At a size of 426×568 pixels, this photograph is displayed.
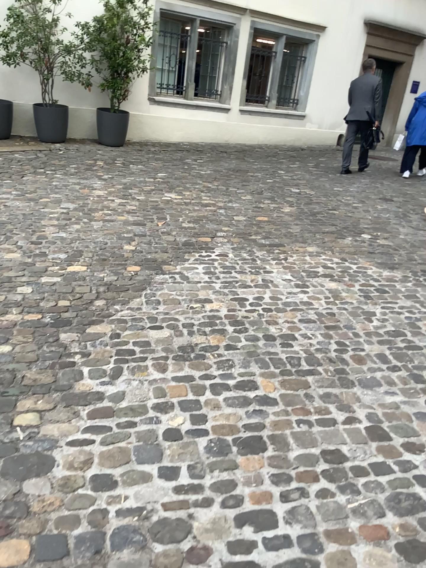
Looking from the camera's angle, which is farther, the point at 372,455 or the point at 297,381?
the point at 297,381

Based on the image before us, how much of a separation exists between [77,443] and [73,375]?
44 centimetres

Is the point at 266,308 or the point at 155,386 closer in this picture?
the point at 155,386

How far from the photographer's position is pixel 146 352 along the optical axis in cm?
232

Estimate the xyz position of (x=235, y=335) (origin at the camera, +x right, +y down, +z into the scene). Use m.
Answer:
(0.12, 0.31, 2.55)

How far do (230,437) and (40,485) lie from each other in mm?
700

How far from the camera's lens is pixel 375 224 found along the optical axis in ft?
16.1

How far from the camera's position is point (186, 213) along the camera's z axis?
4.65 m

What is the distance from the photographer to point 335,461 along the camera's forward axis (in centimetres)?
176

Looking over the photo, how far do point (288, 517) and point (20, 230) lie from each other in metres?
3.10

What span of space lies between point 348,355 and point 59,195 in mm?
3554

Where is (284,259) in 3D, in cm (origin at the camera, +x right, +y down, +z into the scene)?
(56, -14, 370)

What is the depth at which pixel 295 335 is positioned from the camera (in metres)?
2.62

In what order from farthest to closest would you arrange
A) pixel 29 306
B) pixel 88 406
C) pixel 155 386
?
pixel 29 306, pixel 155 386, pixel 88 406

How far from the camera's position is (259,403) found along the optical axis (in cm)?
203

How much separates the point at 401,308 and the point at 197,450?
187 cm

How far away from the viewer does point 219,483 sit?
1.62 meters

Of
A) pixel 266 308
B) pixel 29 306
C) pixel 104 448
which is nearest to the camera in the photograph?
pixel 104 448

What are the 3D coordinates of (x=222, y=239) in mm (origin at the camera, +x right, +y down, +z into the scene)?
(82, -325, 4004)

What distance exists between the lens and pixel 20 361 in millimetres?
2188

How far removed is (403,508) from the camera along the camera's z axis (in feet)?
5.19

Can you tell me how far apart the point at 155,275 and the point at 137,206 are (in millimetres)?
1721

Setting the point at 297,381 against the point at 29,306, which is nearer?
the point at 297,381
